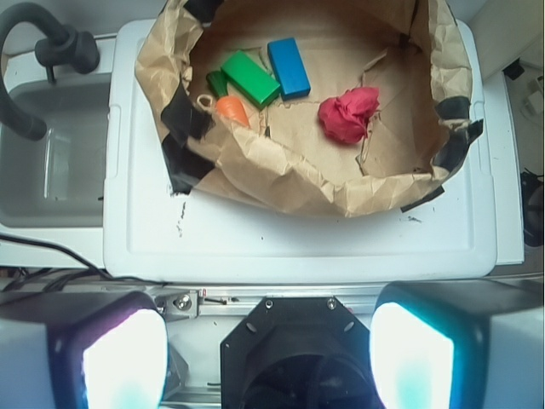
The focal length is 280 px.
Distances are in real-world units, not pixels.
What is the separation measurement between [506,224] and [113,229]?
436mm

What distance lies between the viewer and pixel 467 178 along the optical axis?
0.973 feet

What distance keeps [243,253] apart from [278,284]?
49 mm

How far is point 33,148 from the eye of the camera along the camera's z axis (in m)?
0.336

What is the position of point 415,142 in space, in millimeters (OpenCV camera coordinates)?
(167, -71, 294)

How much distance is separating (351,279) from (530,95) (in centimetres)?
33.2

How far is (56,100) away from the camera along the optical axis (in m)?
0.340

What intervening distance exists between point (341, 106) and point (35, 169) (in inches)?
14.52

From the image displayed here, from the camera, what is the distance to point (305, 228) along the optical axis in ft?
0.955

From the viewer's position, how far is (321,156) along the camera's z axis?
0.299 metres

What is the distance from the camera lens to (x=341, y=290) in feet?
0.953

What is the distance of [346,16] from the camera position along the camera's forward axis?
296 millimetres

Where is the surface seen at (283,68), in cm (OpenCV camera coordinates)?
(2.6, -15.0, 29.7)

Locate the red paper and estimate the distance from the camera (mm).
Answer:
(348, 114), 263 mm

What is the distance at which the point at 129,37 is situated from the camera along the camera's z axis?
1.035 feet
